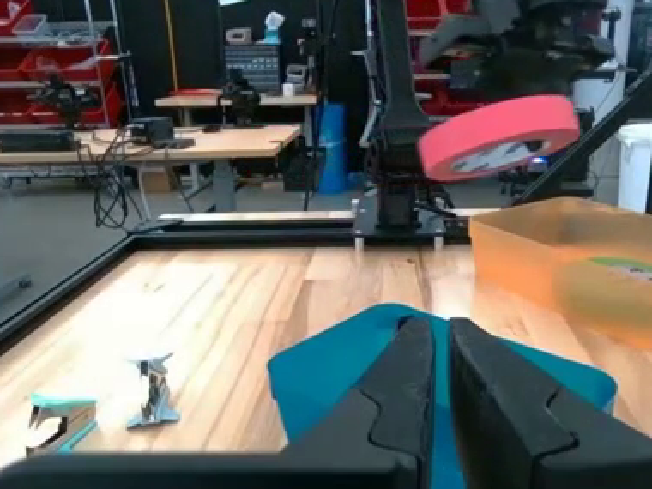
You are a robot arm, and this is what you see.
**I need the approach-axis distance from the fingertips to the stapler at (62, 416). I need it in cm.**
24.2 cm

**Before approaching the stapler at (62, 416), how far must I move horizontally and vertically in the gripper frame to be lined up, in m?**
left 0.253 m; down 0.197 m

